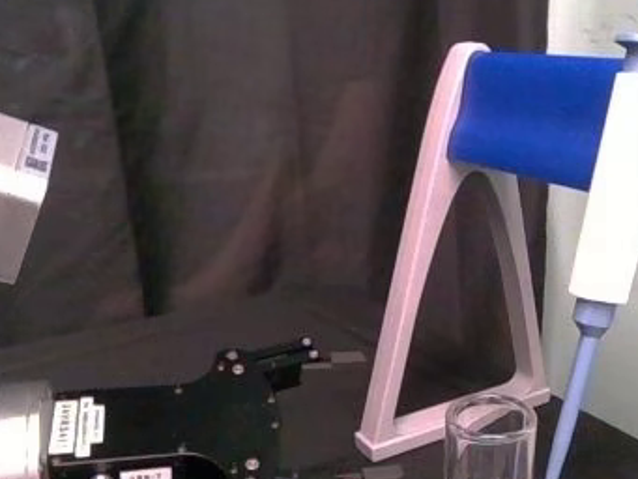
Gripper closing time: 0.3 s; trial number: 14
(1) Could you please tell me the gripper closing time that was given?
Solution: It is 0.3 s.
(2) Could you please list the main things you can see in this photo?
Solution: I can see a black robotic gripper, a stand holding a pipette, a clear glass container, part of a silvery metallic object and a dark curtain.
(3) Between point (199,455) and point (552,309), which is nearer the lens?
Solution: point (199,455)
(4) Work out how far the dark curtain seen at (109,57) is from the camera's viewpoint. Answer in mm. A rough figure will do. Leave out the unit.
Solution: 705
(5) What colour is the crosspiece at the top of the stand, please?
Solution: It is blue.
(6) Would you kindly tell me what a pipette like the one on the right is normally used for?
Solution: It is normally used for measuring and transferring small volumes of liquid.
